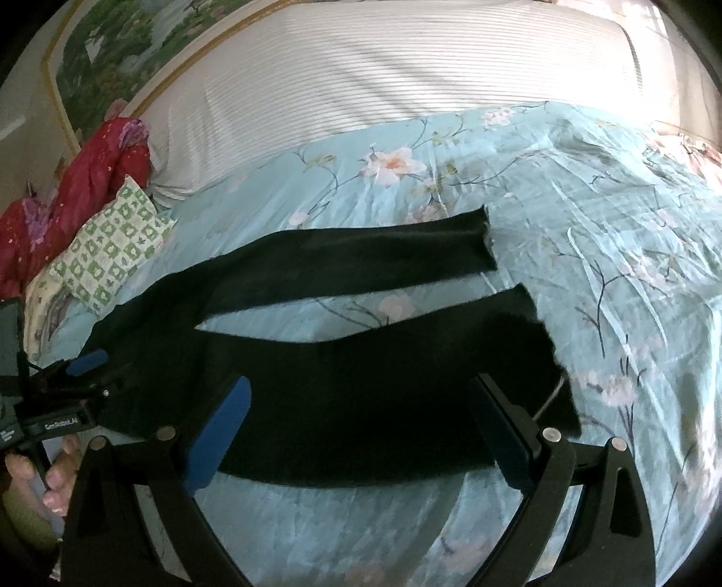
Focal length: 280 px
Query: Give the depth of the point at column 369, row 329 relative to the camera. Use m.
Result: It's 0.214 metres away.
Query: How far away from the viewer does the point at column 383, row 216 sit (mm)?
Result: Around 331 millimetres.
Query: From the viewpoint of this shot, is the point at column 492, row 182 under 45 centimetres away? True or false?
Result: True.
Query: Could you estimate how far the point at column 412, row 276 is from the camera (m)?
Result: That's 0.227 metres.
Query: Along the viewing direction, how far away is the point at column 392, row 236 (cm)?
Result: That's 25.1 centimetres.
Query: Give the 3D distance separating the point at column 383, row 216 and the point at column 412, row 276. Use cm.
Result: Close to 13.4 centimetres.
